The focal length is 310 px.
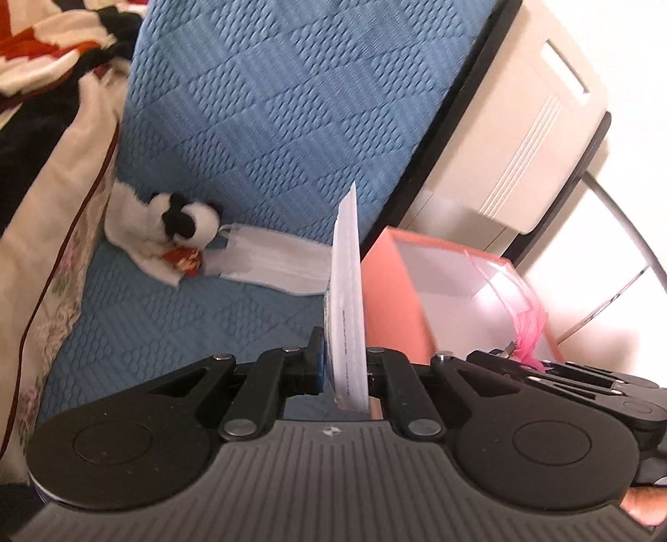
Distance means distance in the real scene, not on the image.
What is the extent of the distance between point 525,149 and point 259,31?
0.39 m

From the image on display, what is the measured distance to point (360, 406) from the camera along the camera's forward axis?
0.09m

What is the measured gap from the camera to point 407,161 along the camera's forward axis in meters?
0.36

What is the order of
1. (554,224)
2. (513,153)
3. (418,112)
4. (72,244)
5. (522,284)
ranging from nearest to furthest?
1. (72,244)
2. (418,112)
3. (513,153)
4. (522,284)
5. (554,224)

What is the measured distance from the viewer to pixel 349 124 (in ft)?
1.07

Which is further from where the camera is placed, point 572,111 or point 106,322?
point 572,111

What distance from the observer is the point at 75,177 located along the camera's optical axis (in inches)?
8.42

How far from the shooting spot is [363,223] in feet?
1.36

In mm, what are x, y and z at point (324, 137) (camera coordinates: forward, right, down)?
(334, -10, -140)

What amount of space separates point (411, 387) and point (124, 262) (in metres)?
0.38

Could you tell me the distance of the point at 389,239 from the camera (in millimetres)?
391

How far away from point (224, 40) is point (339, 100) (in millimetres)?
141

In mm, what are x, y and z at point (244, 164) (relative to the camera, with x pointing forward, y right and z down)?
(345, -104, -114)

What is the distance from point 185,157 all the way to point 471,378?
1.182 feet

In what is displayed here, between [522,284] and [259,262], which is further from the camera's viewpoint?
[522,284]

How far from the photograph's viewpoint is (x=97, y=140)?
0.24 m

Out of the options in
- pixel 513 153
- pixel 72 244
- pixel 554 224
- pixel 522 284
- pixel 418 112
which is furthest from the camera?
pixel 554 224

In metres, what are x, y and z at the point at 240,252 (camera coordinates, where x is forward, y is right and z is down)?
(0.404, -0.124, -0.012)

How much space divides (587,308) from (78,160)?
810mm

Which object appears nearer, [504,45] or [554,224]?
[504,45]

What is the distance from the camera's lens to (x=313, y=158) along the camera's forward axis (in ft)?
1.15

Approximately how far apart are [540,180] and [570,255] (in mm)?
221

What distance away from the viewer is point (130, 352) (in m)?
0.26
